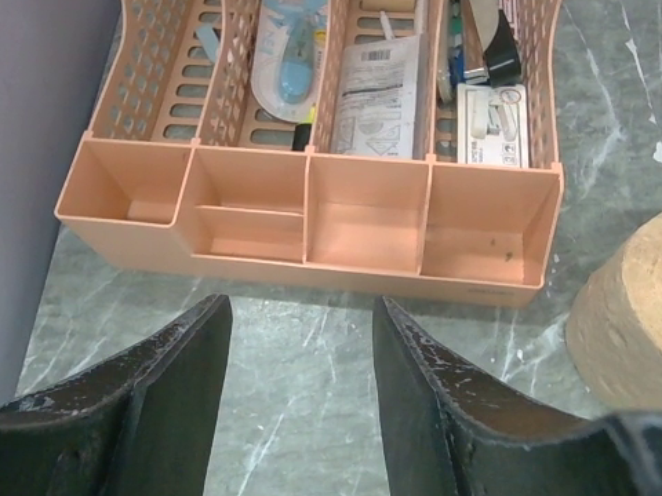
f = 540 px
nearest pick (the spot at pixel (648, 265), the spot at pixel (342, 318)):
the spot at pixel (648, 265)
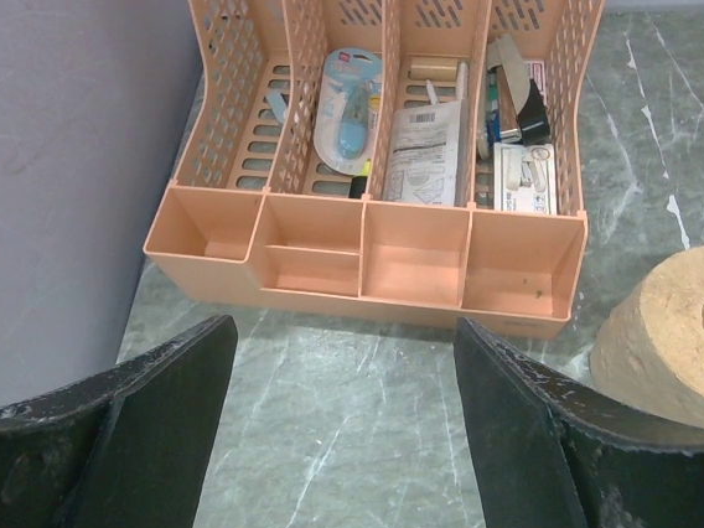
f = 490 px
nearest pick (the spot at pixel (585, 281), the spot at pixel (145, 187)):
the spot at pixel (585, 281)
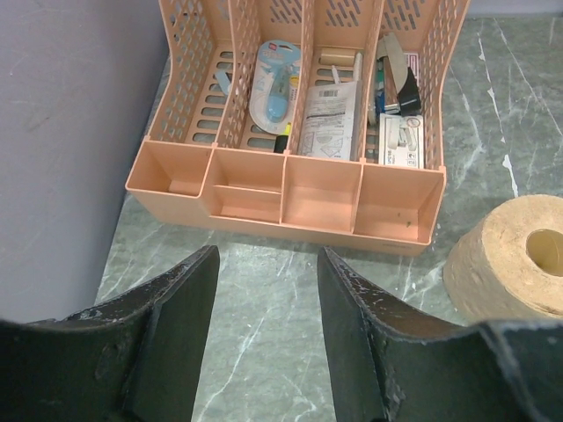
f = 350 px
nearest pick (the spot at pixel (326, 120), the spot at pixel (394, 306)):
the spot at pixel (394, 306)
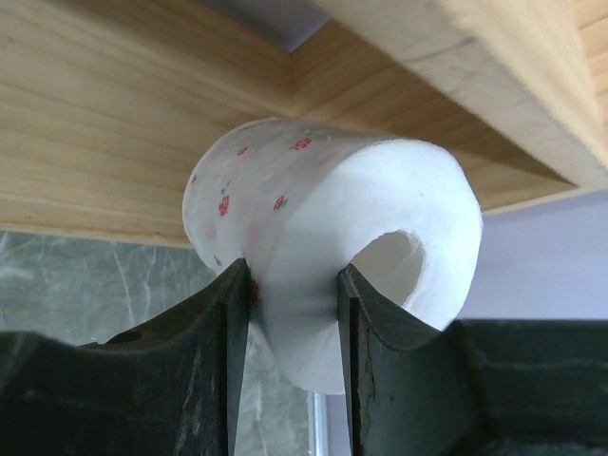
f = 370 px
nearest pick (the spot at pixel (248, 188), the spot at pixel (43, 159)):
the spot at pixel (248, 188)
